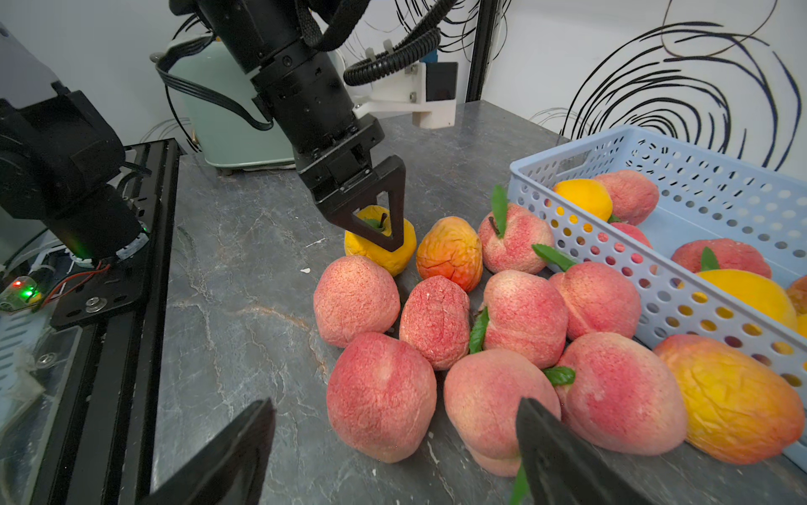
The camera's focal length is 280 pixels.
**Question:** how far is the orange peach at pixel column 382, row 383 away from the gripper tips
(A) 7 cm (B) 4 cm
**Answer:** A

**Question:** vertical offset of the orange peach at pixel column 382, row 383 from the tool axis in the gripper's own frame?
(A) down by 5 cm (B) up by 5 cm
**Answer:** A

